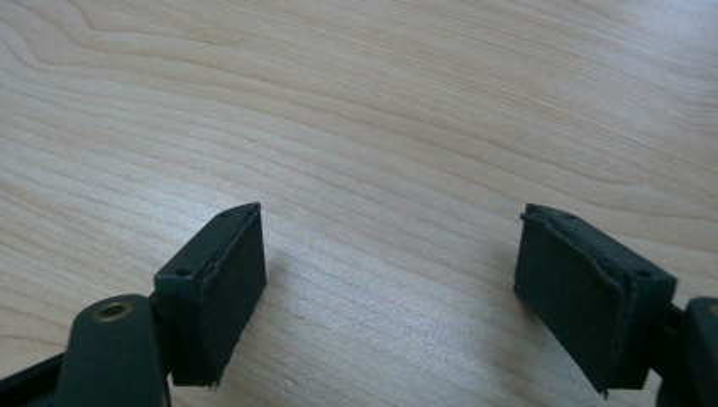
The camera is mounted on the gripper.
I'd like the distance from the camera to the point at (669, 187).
Close to 12.0 centimeters.
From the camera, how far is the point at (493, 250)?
About 10.9 centimeters from the camera.
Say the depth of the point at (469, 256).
The depth is 10.8 centimeters.
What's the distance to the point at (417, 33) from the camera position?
Somewhere near 15.7 centimeters.
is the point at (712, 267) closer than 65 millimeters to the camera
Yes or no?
no
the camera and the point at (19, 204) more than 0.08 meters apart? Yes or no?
yes
